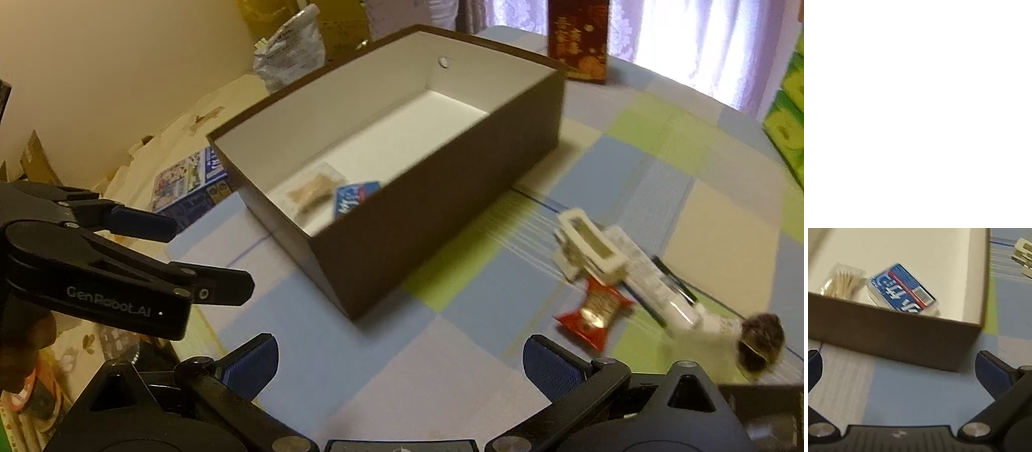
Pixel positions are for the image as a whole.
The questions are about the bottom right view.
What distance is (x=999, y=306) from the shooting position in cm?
35.3

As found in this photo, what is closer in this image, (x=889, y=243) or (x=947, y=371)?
(x=947, y=371)

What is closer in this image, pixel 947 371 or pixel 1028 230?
pixel 947 371

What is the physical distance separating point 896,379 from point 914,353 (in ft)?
0.15

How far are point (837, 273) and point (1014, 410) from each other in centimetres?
29.6

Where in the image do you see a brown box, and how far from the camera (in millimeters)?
(866, 325), 234 millimeters

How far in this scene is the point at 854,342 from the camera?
280 mm

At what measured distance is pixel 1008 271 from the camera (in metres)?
0.38

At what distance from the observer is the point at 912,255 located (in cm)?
36.9

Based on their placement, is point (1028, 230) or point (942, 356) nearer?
point (942, 356)

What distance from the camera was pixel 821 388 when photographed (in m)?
0.29

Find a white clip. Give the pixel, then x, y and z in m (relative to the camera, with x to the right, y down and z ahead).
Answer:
(1031, 258), at (0.171, -0.117, 0.362)

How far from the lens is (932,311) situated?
307 mm

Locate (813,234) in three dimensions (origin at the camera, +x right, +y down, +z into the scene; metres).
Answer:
(-0.155, -0.150, 0.340)

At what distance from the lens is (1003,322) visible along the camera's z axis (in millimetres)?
344

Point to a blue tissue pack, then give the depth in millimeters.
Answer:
(903, 293), 305 millimeters

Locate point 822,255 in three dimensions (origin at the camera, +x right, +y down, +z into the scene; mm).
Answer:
(-144, -122, 360)

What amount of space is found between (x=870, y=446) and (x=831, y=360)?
0.847 ft

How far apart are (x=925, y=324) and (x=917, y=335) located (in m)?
0.03

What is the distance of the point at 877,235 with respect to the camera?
381mm
